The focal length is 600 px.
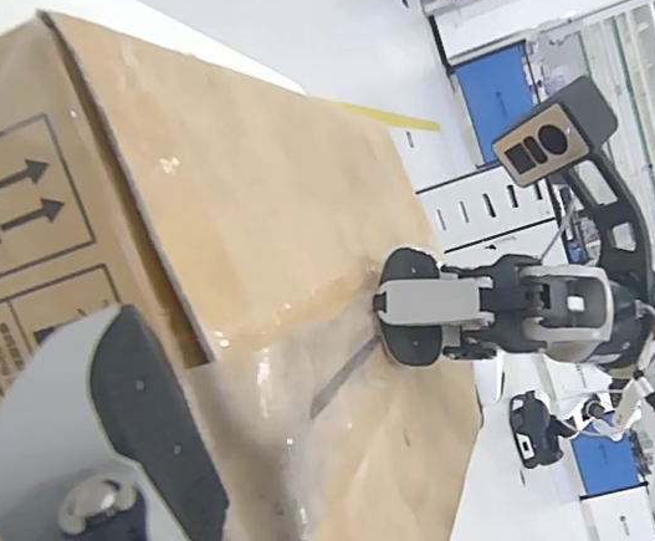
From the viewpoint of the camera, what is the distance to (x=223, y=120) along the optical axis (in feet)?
0.689

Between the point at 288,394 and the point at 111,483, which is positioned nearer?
the point at 111,483

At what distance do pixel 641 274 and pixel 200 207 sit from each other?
24.6 cm

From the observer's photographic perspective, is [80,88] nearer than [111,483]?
No

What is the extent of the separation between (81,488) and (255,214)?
133 millimetres

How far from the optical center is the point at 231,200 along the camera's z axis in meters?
0.197

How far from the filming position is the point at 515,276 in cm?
27.2

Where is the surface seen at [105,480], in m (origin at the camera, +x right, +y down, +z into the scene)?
(-0.031, 0.029, 0.086)

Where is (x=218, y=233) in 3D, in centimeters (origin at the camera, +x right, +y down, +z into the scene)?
(-3.1, -1.1, 18.4)

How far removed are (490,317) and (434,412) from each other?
8.7 centimetres

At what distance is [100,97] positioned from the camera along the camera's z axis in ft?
0.515

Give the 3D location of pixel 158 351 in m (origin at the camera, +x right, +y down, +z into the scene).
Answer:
(-0.031, 0.015, 0.116)

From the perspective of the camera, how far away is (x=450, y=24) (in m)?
5.733

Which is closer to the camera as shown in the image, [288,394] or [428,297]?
[288,394]

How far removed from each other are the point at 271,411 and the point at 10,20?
0.315 metres

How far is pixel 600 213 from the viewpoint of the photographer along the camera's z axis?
327 mm

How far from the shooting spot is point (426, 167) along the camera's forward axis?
4.506m

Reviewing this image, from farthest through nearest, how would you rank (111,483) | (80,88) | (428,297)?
(428,297) → (80,88) → (111,483)

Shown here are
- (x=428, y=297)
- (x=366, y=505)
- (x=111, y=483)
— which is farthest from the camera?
(x=428, y=297)

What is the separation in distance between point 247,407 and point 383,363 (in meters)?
0.122

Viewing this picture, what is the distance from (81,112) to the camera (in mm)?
157

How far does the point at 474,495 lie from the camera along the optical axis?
130.79 inches

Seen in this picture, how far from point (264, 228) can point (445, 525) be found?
0.189m
